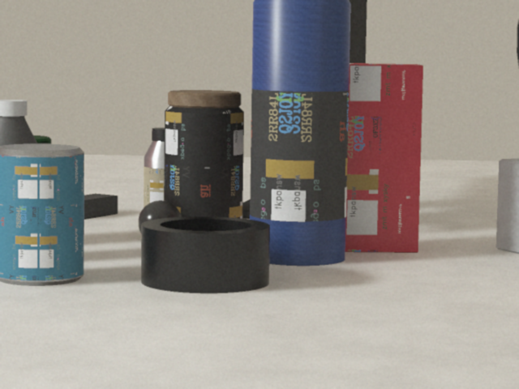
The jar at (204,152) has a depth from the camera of 1.5 m.
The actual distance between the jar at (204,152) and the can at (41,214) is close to 0.3 m.
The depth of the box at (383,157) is 1.4 m.
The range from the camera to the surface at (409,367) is 1.0 m.
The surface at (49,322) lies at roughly 1.1 m from the camera.
